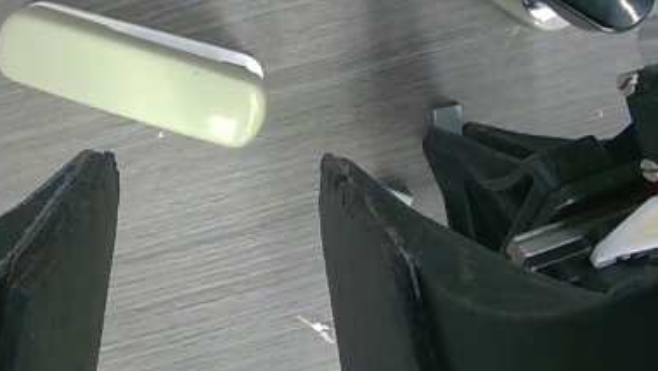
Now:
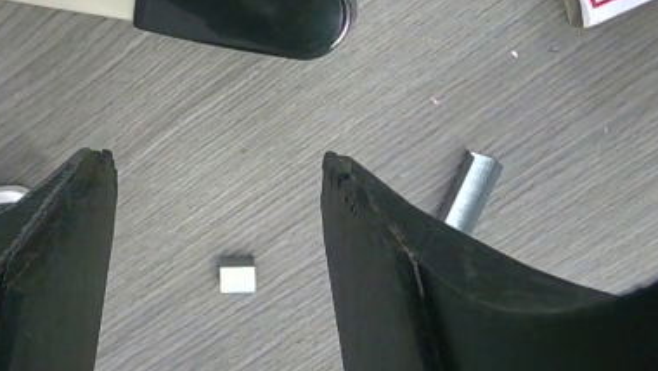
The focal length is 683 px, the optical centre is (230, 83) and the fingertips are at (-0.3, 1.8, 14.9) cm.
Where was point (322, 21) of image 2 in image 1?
[631, 3]
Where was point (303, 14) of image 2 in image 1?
out of view
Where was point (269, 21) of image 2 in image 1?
out of view
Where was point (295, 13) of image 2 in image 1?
out of view
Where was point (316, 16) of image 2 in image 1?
out of view
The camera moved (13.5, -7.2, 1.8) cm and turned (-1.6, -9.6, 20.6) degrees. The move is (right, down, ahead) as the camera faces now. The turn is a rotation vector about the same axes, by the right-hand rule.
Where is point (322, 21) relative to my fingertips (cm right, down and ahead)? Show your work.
In image 1: (631, 3)
Lens distortion: small
With the camera's turn undone = (631, 3) rotated by (1.6, 9.6, -20.6) degrees = (737, -202)
Shift in x = 737 − 322 = 415 px
Pixels from centre = 737 − 230 = 507 px
Depth = (focal length × move right − pixels from centre × move ahead) ÷ shift = (683 × 13.5 − 507 × 1.8) ÷ 415 = (9220.5 − 912.6) ÷ 415 = 8307.9 ÷ 415 = 20.0 cm
Right of the camera = (x − centre x) × depth ÷ focal length = (322 − 230) × 20.0 ÷ 683 = 2.7 cm
Down from the camera = (y − centre y) × depth ÷ focal length = (21 − 83) × 20.0 ÷ 683 = -1.8 cm
Offset = (right, down, depth) − fingertips = (2.7, -1.8, 20.0) − (-0.3, 1.8, 14.9) = (3.0, -3.6, 5.1) cm
Between the fingers? no
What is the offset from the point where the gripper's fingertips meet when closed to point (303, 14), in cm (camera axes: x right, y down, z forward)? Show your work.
In image 1: out of view, so can't triangulate
Depth by eye ≈ 19.4 cm
Right of the camera = (x − centre x) × depth ÷ focal length = (303 − 230) × 19.4 ÷ 683 = 2.1 cm
Down from the camera = (y − centre y) × depth ÷ focal length = (14 − 83) × 19.4 ÷ 683 = -2.0 cm
Offset = (right, down, depth) − fingertips = (2.1, -2.0, 19.4) − (-0.3, 1.8, 14.9) = (2.4, -3.8, 4.5) cm
Between the fingers? no
